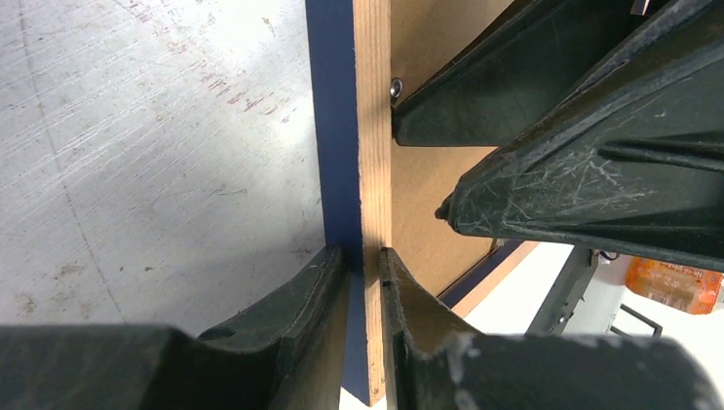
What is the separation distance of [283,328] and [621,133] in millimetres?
78

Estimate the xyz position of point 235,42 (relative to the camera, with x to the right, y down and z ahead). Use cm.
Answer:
(-3.2, -4.1, 10.8)

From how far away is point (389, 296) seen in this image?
0.318 ft

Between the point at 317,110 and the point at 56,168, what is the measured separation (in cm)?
6.9

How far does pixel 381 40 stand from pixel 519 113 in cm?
6.0

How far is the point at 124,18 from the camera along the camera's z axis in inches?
3.53

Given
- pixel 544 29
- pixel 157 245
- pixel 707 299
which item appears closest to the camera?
pixel 157 245

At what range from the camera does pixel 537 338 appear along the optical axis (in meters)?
0.032

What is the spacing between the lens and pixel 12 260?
0.087m

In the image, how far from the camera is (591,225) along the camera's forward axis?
0.098m

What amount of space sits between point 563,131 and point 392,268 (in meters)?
0.056

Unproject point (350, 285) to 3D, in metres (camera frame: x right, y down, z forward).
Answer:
(-0.004, 0.029, 0.151)

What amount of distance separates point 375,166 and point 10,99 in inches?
3.44

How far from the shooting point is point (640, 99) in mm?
81

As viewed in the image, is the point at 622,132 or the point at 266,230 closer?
the point at 622,132

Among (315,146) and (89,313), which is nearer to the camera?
(89,313)

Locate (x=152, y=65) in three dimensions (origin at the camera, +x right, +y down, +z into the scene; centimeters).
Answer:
(-4.7, -3.1, 9.6)

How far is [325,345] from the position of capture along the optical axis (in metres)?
0.096

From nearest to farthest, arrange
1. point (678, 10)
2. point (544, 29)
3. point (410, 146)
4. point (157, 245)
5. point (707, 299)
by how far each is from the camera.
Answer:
point (678, 10) < point (157, 245) < point (544, 29) < point (410, 146) < point (707, 299)

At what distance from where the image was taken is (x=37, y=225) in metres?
0.089

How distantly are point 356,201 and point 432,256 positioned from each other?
0.075 m

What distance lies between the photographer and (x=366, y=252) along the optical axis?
14.2 cm

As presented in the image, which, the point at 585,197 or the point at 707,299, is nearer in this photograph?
the point at 585,197
